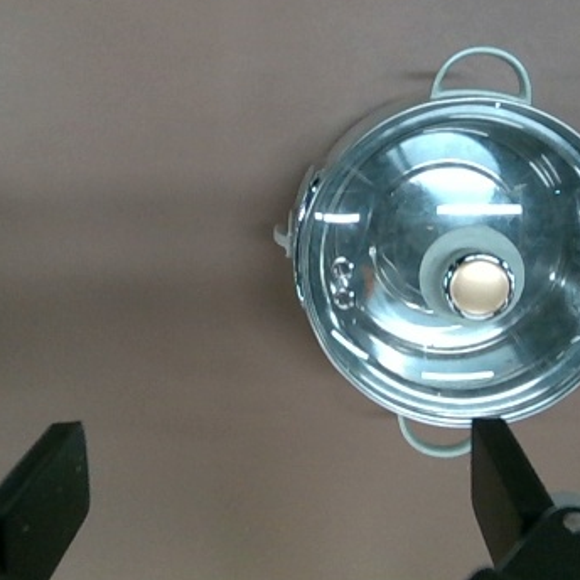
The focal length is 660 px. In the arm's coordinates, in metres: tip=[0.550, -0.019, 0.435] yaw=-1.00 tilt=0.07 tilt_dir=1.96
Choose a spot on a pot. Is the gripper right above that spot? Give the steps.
Pot: pixel (471, 282)
Where the gripper would land: (334, 228)
Gap right in the image ≈ 0.089 m
Gap up in the image ≈ -0.025 m
Image right, in the arm's axes = (cos(yaw), sin(yaw)) = (cos(-1.00), sin(-1.00)) = (0.540, -0.841)
Image up, in the arm's axes = (-sin(yaw), cos(yaw)) = (0.841, 0.540)
Move = gap right × image right + gap up × image up = 0.089 × (0.540, -0.841) + (-0.025) × (0.841, 0.540) = (0.027, -0.088) m
Goal = tip + move = (0.550, -0.019) + (0.027, -0.088) = (0.577, -0.107) m
Distance to move = √(0.027² + (-0.088)²) = 0.092 m
Lined up (within 0.02 m)? 0.092 ≥ 0.02, so no
